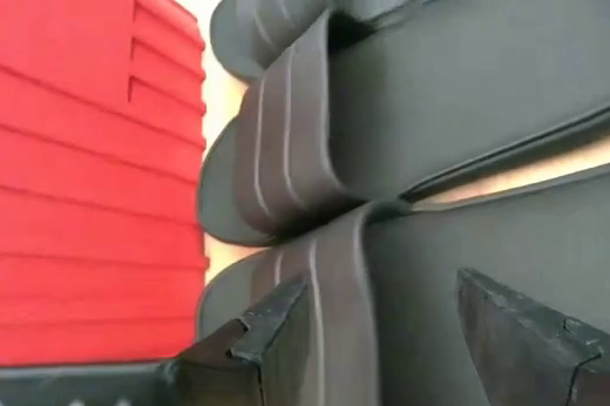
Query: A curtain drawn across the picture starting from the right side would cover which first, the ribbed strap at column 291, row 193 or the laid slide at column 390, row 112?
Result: the laid slide
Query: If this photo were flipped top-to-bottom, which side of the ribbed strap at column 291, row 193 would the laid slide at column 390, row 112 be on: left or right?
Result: right
